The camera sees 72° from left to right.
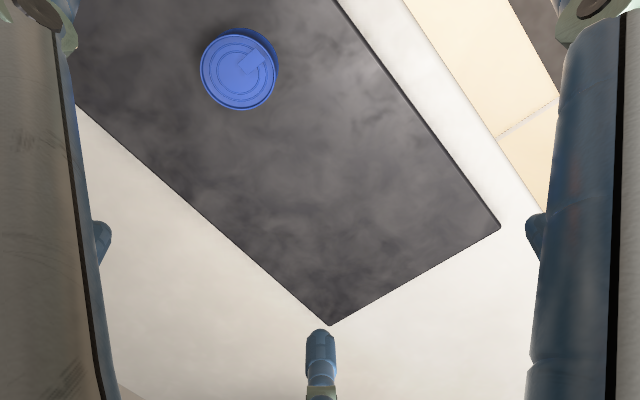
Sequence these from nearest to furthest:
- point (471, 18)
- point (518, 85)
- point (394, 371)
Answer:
1. point (394, 371)
2. point (471, 18)
3. point (518, 85)

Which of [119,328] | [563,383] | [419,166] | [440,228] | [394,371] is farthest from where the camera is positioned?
[394,371]

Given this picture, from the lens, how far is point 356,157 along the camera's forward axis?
497mm

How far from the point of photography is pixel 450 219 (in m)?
0.539

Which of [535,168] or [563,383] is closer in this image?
[563,383]

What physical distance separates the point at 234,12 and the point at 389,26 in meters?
0.153

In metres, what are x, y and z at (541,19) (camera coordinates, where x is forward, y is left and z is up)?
(1.141, -0.576, 0.470)

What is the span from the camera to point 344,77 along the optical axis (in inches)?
17.72

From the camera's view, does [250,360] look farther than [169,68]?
Yes

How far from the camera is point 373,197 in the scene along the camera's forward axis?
0.524 m

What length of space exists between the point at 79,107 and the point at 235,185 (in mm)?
184

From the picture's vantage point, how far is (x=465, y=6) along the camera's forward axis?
1.129m

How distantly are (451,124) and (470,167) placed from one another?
0.203 feet

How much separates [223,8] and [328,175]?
8.10 inches

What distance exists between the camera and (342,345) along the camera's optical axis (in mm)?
678

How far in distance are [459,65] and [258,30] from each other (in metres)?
0.919

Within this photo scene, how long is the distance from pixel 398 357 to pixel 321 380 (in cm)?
54.0

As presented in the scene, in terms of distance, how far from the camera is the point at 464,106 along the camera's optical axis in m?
0.481

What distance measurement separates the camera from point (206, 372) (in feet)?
2.338

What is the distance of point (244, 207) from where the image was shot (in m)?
0.532

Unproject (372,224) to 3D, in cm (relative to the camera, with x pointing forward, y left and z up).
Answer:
(54.4, -6.5, -3.0)

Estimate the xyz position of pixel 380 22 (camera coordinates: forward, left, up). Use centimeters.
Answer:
(43.7, -6.0, 17.7)

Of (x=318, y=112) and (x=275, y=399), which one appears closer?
(x=318, y=112)
